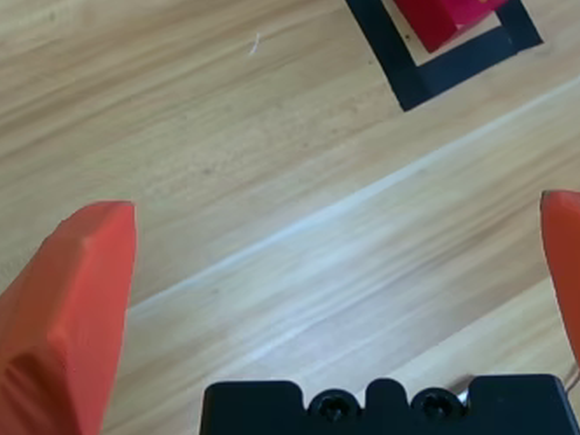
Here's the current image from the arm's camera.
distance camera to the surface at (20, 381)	0.092 metres
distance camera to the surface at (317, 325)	0.356 metres
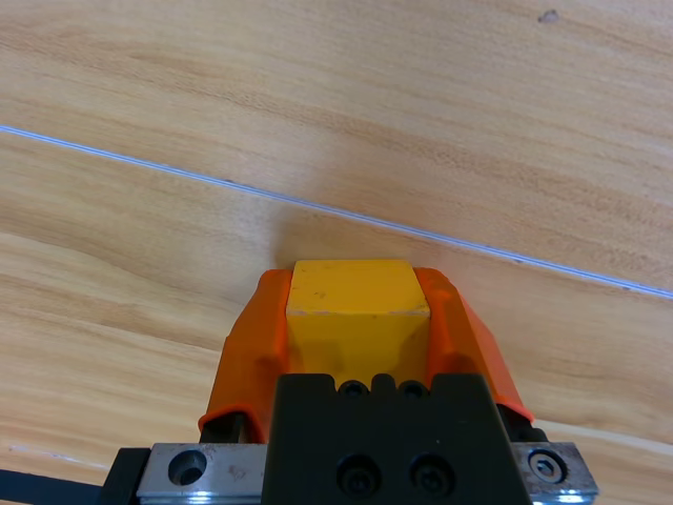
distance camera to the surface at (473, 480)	0.061 metres
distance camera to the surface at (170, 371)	0.165 metres
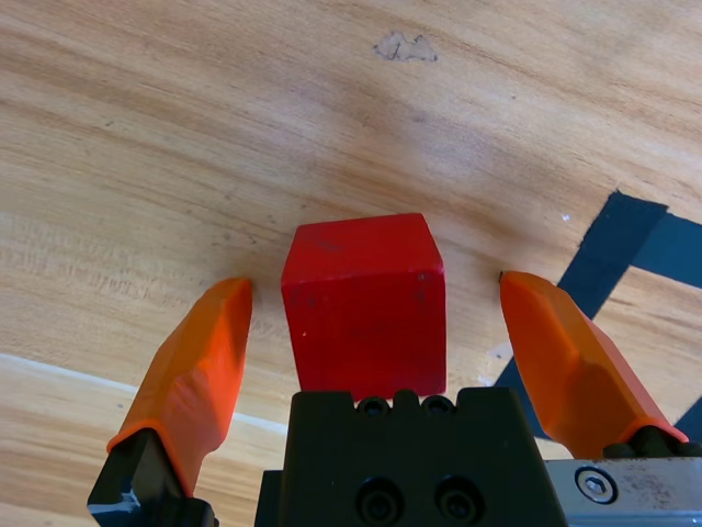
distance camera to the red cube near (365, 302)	0.104 metres
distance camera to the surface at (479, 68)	0.119 metres
